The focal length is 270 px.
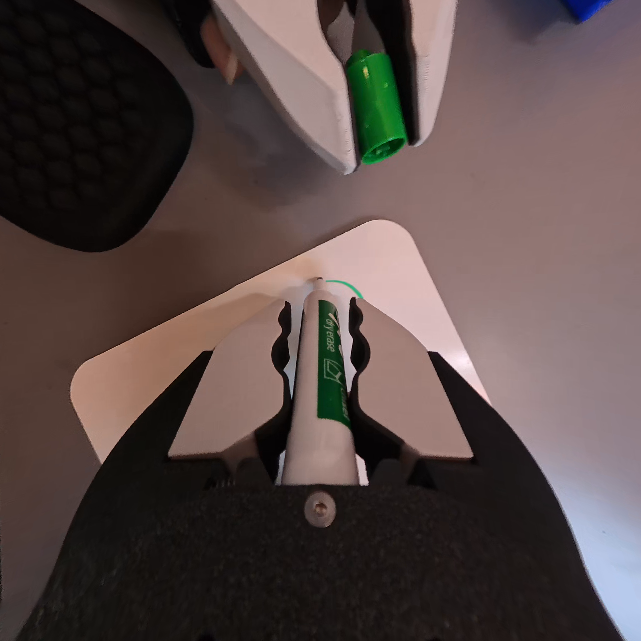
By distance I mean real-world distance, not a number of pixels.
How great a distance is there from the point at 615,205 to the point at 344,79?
18.5cm

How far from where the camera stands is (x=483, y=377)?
0.161 metres

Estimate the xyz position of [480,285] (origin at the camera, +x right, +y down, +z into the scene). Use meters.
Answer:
(0.096, -0.021, 0.160)

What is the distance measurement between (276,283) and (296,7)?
0.112 meters

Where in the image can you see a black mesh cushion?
(79, 121)

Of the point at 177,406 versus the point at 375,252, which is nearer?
the point at 177,406

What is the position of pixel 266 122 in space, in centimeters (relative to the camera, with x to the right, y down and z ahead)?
(-3.2, -12.0, 16.3)

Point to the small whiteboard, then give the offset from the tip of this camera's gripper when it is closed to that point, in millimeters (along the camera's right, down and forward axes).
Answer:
[433, 312], offset (68, 3, 16)

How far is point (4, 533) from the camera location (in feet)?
0.557

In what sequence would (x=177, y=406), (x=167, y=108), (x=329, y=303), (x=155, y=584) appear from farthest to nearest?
(x=167, y=108)
(x=329, y=303)
(x=177, y=406)
(x=155, y=584)

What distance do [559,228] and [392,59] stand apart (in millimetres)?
143

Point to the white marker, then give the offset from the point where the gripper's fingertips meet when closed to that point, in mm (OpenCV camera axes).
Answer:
(321, 399), offset (1, 30, -70)

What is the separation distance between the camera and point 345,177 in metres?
0.162

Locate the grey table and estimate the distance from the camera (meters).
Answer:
[520,208], 0.159 meters

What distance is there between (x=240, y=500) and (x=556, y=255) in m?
0.202

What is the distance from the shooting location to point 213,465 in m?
0.061

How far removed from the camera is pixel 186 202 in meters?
0.165

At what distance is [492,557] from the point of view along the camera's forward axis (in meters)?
0.044

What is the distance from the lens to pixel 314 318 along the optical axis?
0.110 m

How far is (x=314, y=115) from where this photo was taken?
79 mm

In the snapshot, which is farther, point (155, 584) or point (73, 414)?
point (73, 414)
